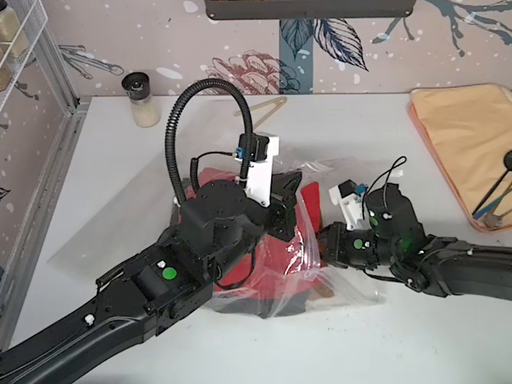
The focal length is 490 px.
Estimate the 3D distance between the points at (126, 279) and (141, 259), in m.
0.03
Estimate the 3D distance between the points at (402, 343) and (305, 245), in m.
0.28
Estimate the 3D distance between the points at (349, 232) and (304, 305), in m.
0.17
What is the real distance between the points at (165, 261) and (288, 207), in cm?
16.4
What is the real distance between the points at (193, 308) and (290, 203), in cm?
17.0
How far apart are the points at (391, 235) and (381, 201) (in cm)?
5.5
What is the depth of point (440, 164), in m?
1.09
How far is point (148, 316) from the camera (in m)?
0.50
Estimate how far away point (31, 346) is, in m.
0.46
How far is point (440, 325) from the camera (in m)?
0.88
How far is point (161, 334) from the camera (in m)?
0.54
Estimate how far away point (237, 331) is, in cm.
86.6
